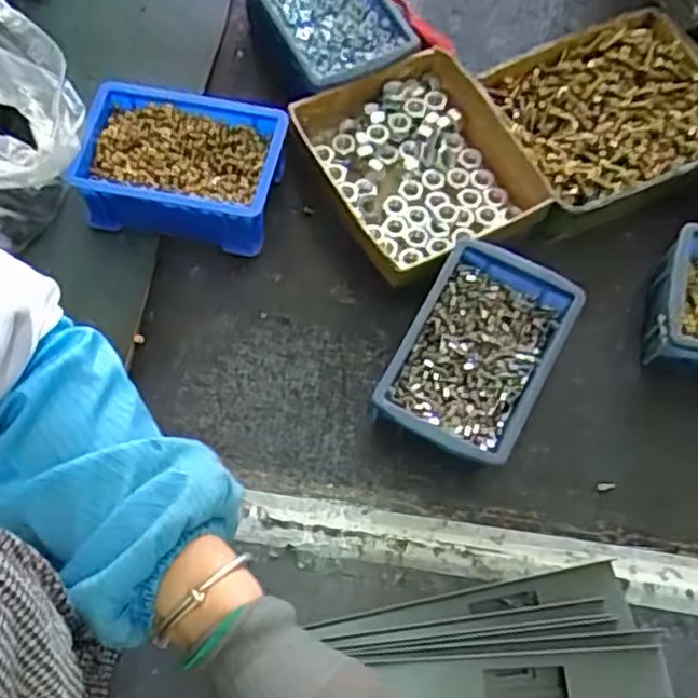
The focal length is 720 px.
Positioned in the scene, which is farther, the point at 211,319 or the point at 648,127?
the point at 648,127

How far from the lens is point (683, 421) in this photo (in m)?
0.558

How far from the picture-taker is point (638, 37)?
0.645 m

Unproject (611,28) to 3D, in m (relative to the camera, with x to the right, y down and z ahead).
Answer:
(0.200, -0.245, 0.642)

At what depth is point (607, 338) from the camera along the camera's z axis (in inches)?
22.41

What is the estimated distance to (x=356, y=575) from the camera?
0.476 metres

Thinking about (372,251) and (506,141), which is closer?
(372,251)

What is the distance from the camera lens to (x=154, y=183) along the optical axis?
538mm

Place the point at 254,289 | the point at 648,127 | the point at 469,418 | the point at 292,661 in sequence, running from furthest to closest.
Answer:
the point at 648,127 → the point at 254,289 → the point at 469,418 → the point at 292,661

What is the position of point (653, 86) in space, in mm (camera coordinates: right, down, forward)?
(231, -197, 634)

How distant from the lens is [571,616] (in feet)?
1.420

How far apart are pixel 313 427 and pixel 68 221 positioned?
25.6 cm

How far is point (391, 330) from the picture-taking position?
0.555 metres

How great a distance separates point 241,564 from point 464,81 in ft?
1.426

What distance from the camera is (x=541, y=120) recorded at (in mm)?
614

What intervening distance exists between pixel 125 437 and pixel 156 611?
0.279ft

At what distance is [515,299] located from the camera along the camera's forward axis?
21.13 inches

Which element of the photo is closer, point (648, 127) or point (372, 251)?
point (372, 251)

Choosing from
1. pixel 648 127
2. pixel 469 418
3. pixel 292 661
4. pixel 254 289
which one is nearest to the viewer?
pixel 292 661

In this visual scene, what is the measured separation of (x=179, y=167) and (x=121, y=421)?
26.4 cm

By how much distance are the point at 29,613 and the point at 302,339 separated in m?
0.332

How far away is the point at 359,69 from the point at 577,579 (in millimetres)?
407

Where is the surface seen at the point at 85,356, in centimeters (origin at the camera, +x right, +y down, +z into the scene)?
(-12.7, 0.4, 33.8)
